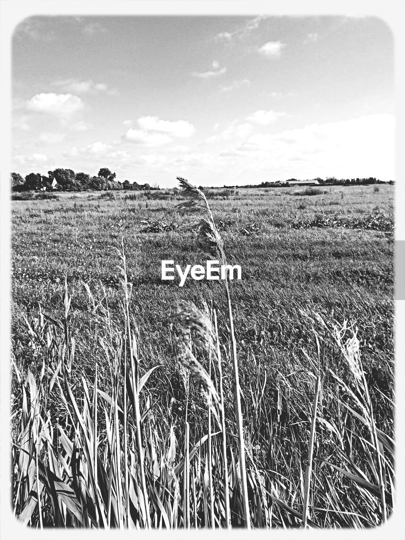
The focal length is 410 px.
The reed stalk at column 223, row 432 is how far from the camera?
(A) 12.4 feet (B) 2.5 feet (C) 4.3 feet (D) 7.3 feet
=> C
